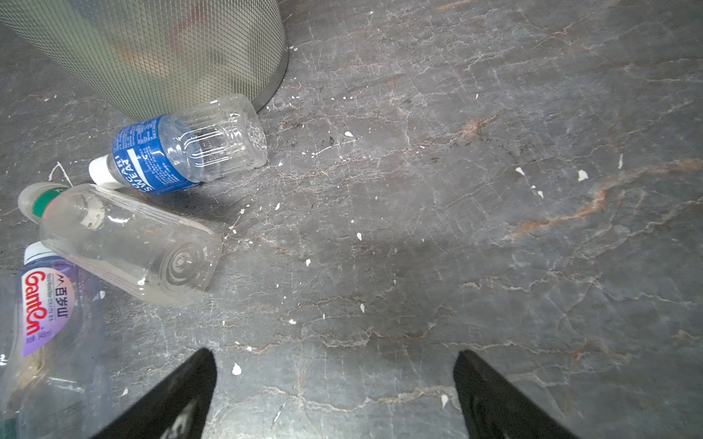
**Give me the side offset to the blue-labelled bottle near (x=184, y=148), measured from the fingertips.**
5 in left

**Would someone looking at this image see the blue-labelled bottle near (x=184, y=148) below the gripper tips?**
No

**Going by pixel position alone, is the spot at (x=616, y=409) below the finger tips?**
Yes

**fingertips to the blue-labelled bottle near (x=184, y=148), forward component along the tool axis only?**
Around 6 in

